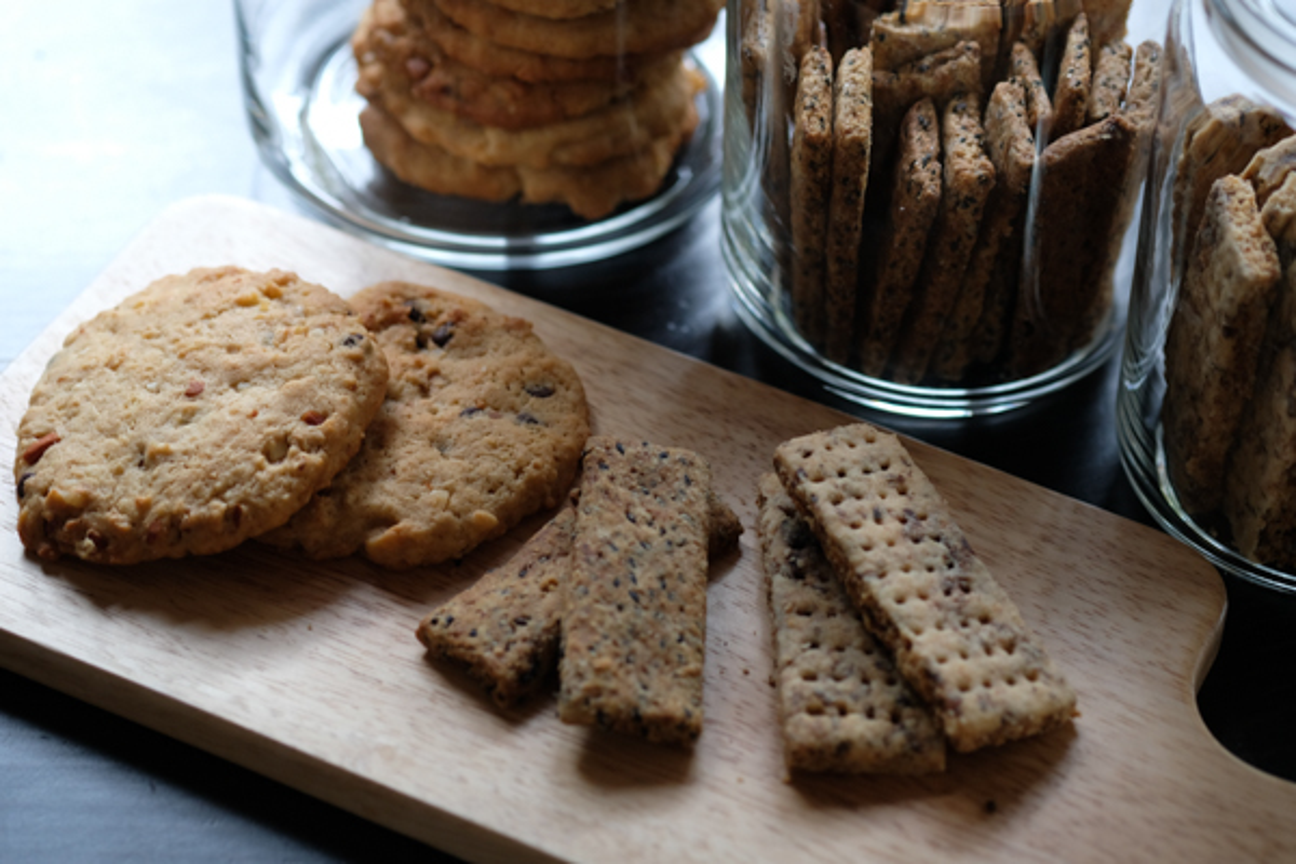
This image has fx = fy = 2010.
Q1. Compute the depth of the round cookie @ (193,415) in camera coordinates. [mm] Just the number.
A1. 377

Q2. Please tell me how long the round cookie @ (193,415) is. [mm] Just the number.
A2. 72

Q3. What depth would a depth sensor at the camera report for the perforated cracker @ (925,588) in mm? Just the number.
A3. 348

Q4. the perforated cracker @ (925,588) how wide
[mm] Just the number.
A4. 21

